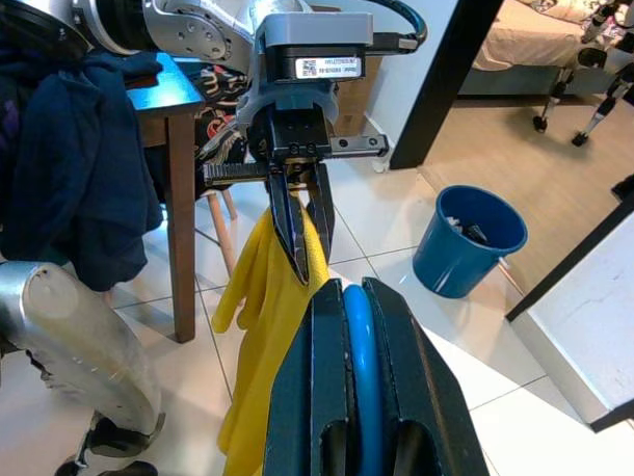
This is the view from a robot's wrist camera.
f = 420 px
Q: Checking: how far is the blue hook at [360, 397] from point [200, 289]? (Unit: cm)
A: That's roughly 116.5 centimetres.
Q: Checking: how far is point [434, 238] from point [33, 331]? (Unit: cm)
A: That's roughly 107.7 centimetres.
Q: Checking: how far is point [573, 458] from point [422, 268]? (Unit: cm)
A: That's roughly 62.0 centimetres.
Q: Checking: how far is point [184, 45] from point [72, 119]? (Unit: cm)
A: That's roughly 29.6 centimetres.
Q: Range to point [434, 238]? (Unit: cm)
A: I'd estimate 126.5 centimetres.
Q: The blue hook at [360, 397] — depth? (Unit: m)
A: Around 0.069 metres.
